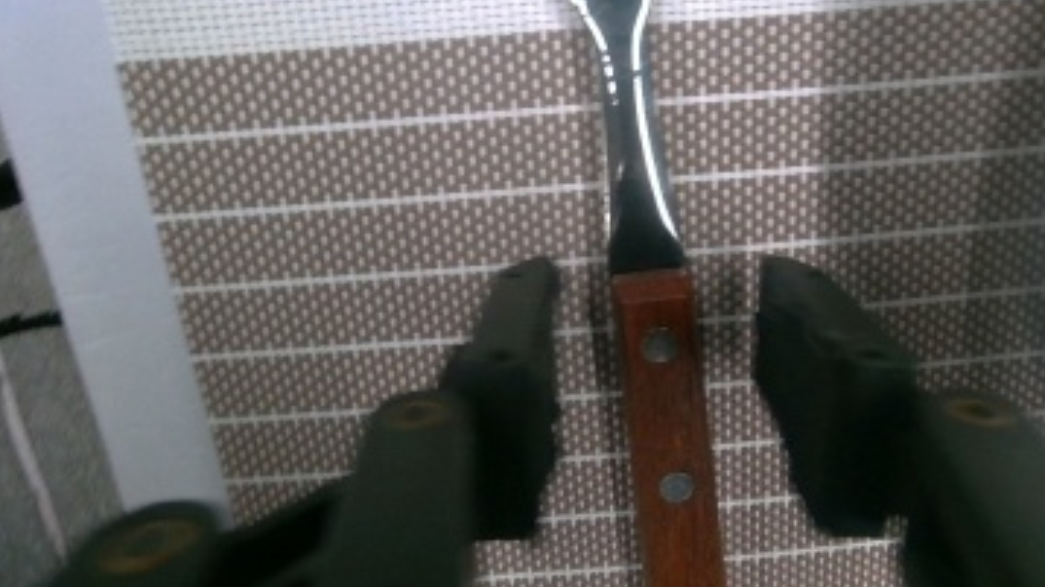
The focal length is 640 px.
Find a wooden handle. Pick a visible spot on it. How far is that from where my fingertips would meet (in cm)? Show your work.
Where the fingertips would meet: pixel (650, 305), depth ≈ 11.2 cm
Wooden handle: pixel (655, 299), depth ≈ 8.7 cm
Forward = object depth − fingertip depth = 8.7 − 11.2 = -2.5 cm
Right of the fingertips ≈ -0.1 cm
Down from the fingertips ≈ -0.2 cm
Distance = √(forward² + right² + down²) = √((-2.5)² + (-0.1)² + (-0.2)²) = 2.5 cm
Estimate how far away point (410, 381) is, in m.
0.117
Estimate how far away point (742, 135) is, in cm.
10.6
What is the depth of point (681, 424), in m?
0.091
